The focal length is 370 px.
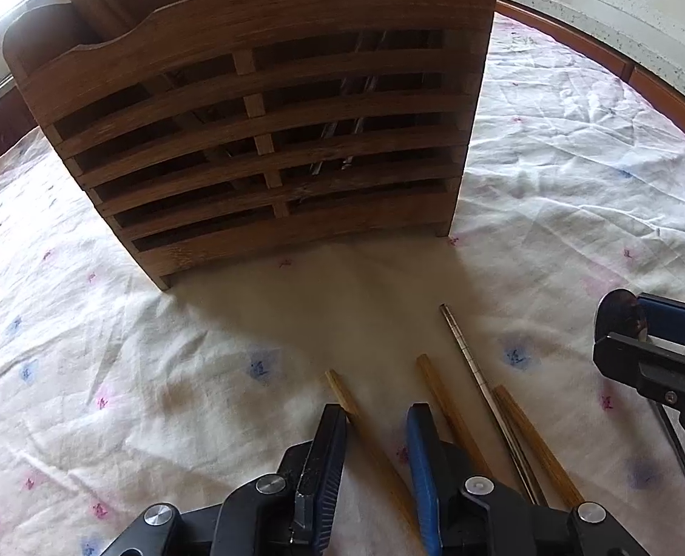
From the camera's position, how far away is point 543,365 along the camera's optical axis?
0.416ft

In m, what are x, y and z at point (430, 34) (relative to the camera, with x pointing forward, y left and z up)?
(0.094, -0.024, 0.075)

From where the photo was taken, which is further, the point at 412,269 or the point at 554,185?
the point at 554,185

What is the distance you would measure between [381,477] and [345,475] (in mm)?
12

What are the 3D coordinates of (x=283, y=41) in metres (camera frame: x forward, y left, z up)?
(0.090, 0.018, 0.067)

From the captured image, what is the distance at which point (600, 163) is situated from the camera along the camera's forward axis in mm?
198

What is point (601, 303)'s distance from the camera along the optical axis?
12.7cm

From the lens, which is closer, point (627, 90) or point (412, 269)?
point (412, 269)

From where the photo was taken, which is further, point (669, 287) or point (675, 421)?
point (669, 287)

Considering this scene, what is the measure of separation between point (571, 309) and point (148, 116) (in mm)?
177

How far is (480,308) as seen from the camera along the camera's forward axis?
14.3cm

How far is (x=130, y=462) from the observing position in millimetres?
115

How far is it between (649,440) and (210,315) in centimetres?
19.1

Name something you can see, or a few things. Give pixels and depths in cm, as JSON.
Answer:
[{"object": "slatted wooden utensil holder", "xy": [270, 125], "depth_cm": 11.2}, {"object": "metal chopstick", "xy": [476, 367], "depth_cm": 12.7}]

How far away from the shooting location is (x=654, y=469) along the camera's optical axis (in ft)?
0.308

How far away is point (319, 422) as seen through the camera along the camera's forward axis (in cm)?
12.2

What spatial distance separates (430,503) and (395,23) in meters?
0.124

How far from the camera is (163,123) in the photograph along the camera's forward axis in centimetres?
10.5
